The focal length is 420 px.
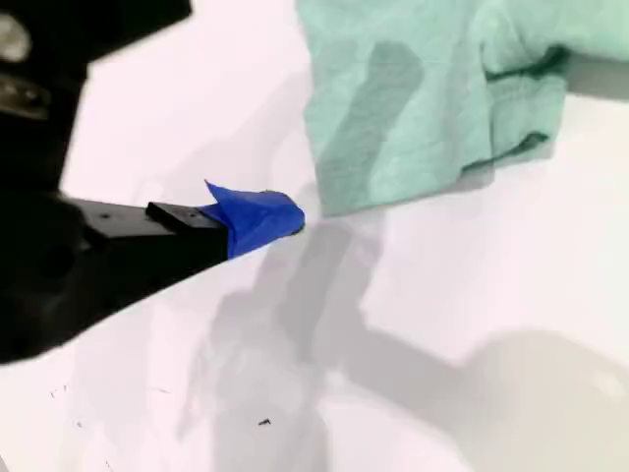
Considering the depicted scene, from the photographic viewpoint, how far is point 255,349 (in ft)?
0.475

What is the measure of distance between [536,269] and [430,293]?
26mm

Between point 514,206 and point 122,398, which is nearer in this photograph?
point 514,206

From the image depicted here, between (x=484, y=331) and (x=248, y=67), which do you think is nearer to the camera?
(x=484, y=331)

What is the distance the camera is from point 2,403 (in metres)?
0.257

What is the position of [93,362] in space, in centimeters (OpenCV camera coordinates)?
(-11.6, 7.1, 20.6)

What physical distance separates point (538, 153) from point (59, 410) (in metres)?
0.249

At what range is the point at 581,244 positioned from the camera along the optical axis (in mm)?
91

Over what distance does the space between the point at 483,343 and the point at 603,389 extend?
0.079 feet

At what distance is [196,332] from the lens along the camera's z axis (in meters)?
0.165

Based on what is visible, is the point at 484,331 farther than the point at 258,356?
No

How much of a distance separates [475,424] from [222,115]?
148mm

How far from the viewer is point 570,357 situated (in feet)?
0.294

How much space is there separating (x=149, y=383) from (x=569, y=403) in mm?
155

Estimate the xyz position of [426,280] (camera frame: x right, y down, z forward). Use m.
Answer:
(0.023, 0.015, 0.111)

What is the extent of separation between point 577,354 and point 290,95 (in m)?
0.121

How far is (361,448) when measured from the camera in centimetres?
11.6

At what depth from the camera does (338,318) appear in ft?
0.413

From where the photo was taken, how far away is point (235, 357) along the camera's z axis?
15.0 centimetres

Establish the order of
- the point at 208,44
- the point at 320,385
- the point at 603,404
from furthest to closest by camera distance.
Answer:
the point at 208,44
the point at 320,385
the point at 603,404

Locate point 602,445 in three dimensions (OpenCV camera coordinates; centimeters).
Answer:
(5.2, 4.7, 8.5)

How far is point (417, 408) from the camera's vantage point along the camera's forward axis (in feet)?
0.354

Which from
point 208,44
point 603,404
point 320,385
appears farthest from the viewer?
point 208,44
